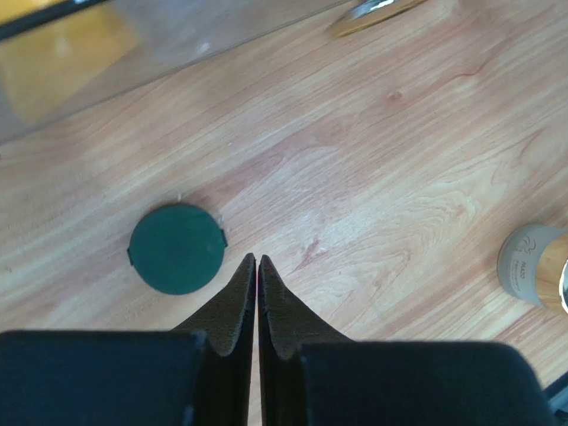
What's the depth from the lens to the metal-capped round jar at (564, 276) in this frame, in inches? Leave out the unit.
9.5
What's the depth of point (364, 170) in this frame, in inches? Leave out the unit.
9.7
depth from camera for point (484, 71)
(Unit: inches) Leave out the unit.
10.3
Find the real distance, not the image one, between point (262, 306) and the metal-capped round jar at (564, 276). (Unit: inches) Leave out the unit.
8.9
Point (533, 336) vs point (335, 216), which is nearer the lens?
point (335, 216)
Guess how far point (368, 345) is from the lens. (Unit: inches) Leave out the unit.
1.3
